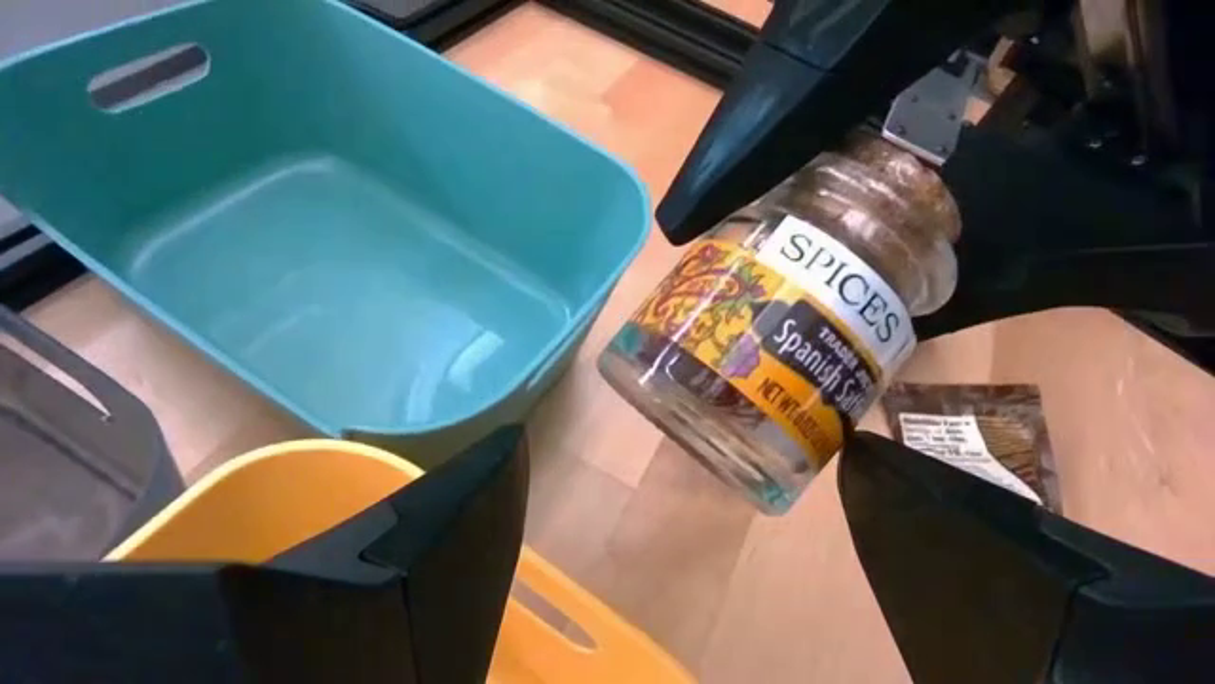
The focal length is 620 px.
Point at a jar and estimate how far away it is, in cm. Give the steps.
Pixel: (756, 354)
Edges: (682, 445), (920, 163)
Span in the image = sqrt((920 - 682)^2 + (445 - 163)^2) = 369 px
Actual span ≈ 5.9 cm
Distance from the camera = focal length * actual span / span in the image = 620 * 5.9 / 369 = 9.9 cm
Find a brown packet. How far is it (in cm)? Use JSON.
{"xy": [997, 407], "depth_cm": 31.7}
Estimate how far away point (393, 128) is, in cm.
28.7
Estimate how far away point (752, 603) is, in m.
0.24
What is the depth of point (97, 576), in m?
0.04
